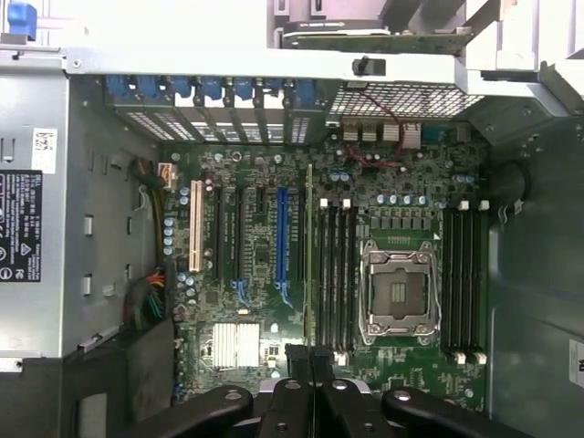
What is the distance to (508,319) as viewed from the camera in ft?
1.07

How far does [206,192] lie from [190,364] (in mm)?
169

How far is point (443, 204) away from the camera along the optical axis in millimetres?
352

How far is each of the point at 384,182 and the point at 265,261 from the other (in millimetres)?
141

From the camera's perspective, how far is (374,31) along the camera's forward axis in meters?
0.30

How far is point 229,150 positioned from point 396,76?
192 millimetres

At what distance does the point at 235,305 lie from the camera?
351 mm

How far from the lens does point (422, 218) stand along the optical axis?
0.35 metres

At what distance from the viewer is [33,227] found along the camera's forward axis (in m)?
0.20

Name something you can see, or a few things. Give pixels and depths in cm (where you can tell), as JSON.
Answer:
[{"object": "ram", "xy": [308, 255]}, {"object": "CPU socket", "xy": [399, 294], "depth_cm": 35.2}]

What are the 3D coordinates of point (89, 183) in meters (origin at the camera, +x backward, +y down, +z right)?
(-0.232, -0.026, -0.131)

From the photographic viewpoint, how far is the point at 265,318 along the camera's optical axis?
1.153 feet

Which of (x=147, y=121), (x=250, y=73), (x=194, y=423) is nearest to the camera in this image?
(x=194, y=423)

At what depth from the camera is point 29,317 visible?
0.20 meters

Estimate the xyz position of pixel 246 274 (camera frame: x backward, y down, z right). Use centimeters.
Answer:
(-35.2, 5.0, -4.3)

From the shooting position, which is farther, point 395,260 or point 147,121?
point 395,260

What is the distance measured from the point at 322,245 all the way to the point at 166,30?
0.28 m

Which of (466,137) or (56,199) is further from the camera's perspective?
(466,137)
